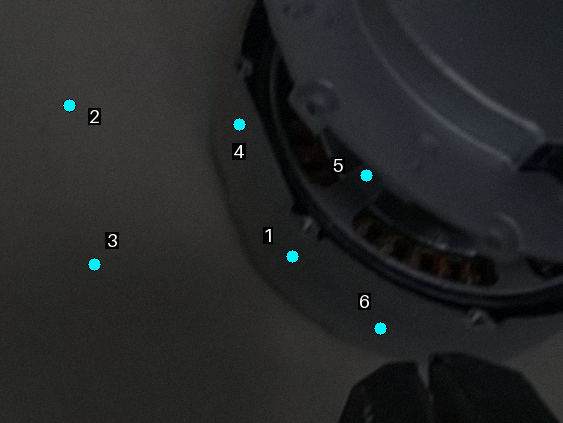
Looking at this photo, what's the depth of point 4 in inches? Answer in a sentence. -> It's 6 in away.
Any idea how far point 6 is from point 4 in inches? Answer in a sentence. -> That's roughly 2 in.
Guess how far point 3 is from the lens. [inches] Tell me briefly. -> 6 in or so.
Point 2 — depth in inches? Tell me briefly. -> Looks like 6 in.
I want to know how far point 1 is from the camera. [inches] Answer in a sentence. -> It's 6 in away.
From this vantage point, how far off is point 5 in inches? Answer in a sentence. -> I'd say 5 in.
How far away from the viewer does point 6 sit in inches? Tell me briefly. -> Looks like 6 in.
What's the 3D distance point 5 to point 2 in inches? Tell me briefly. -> Around 2 in, point to point.
